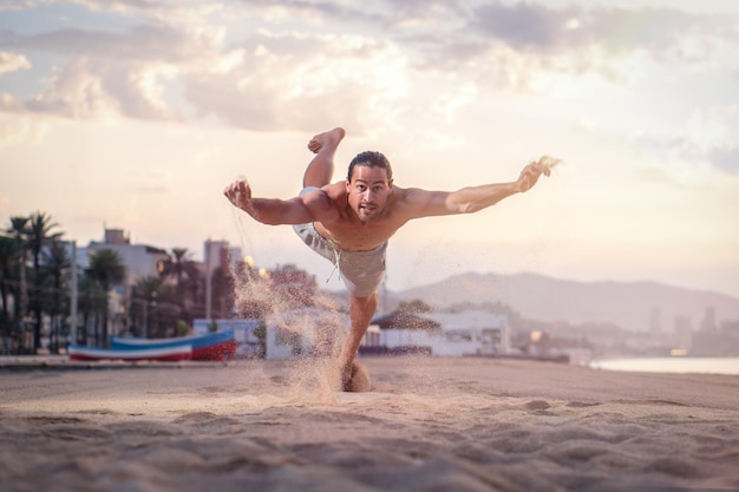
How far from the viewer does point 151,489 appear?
172 inches

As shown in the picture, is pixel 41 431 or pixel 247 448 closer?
pixel 247 448

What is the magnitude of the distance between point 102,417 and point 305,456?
3152 mm

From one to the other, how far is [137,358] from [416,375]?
23.3m

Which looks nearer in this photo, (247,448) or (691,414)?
(247,448)

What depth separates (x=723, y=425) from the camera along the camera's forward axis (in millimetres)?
7457

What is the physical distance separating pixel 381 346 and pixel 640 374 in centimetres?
4695

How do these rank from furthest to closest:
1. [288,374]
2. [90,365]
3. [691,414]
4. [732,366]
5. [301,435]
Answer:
[732,366], [90,365], [288,374], [691,414], [301,435]

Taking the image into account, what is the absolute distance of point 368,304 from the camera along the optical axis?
11.5 m

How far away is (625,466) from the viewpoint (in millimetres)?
5312

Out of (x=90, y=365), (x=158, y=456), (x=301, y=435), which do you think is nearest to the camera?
(x=158, y=456)

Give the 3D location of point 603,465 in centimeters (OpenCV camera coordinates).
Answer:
(130, 122, 534)

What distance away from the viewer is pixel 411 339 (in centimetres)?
7475

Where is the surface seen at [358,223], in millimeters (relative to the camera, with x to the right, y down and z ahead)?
(-113, -227, 9734)

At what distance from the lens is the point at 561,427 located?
6.93 meters

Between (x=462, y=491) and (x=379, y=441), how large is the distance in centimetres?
152

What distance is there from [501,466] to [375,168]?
4.44 metres

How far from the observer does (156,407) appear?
9500 mm

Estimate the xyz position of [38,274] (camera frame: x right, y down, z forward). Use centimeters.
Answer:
(-2566, 220, 7469)

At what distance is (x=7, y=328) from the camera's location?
6862 centimetres

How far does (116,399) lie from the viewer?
11516 mm

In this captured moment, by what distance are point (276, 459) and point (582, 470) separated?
1652 mm

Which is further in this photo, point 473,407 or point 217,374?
point 217,374
